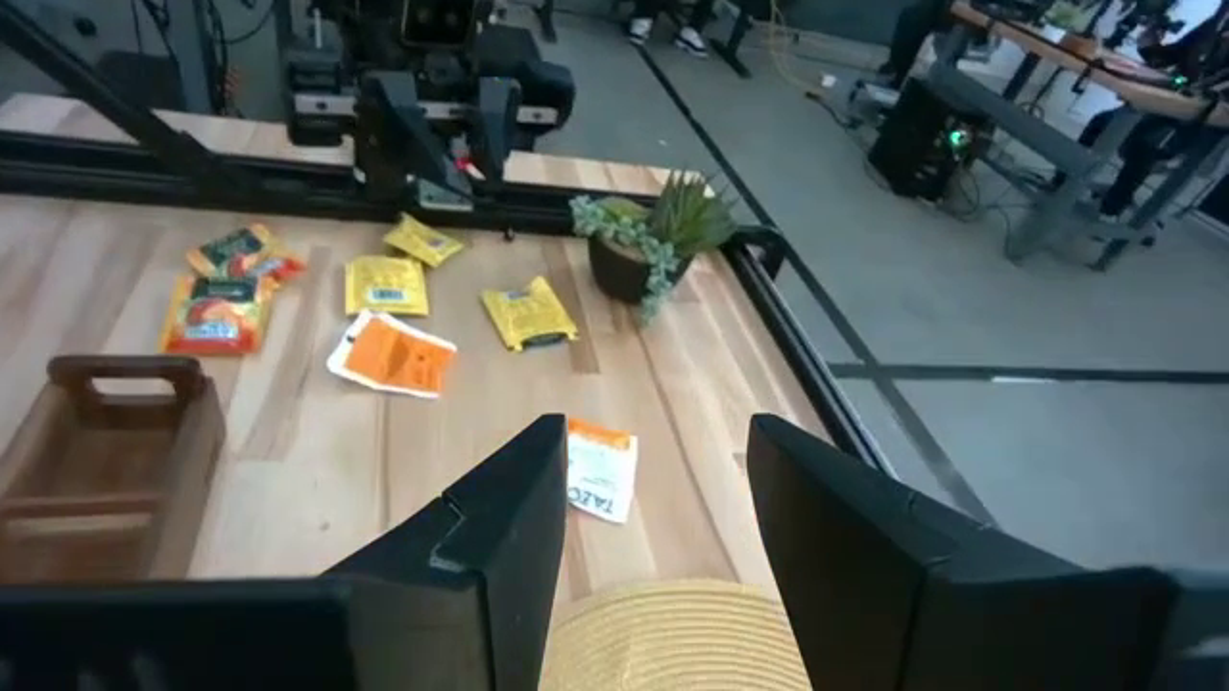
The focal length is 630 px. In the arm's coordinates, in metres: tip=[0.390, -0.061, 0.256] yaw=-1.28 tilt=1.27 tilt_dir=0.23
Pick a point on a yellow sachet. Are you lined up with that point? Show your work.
Yellow sachet: pixel (527, 309)
Where the gripper would land if it went straight down: below the image
Error right in the image: about -0.040 m
Error up in the image: about 0.367 m
Image right, in the arm's axes = (cos(yaw), sin(yaw)) = (cos(-1.28), sin(-1.28)) = (0.287, -0.958)
Image up, in the arm's axes = (-sin(yaw), cos(yaw)) = (0.958, 0.287)
Move = error right * image right + error up * image up = -0.040 * (0.287, -0.958) + 0.367 * (0.958, 0.287) = (0.340, 0.144) m
Target = tip + move = (0.390, -0.061) + (0.340, 0.144) = (0.730, 0.083) m
Distance to move = sqrt(0.340^2 + 0.144^2) = 0.369 m
Lined up (within 0.02 m)? 0.369 >= 0.02, so no
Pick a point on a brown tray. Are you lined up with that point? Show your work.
Brown tray: pixel (108, 459)
Where the gripper would land if it went straight down: below the image
Error right in the image: about -0.261 m
Error up in the image: about 0.163 m
Image right, in the arm's axes = (cos(yaw), sin(yaw)) = (cos(-1.28), sin(-1.28)) = (0.287, -0.958)
Image up, in the arm's axes = (-sin(yaw), cos(yaw)) = (0.958, 0.287)
Move = error right * image right + error up * image up = -0.261 * (0.287, -0.958) + 0.163 * (0.958, 0.287) = (0.081, 0.297) m
Target = tip + move = (0.390, -0.061) + (0.081, 0.297) = (0.471, 0.236) m
Distance to move = sqrt(0.081^2 + 0.297^2) = 0.308 m
Lined up (within 0.02 m)? 0.308 >= 0.02, so no
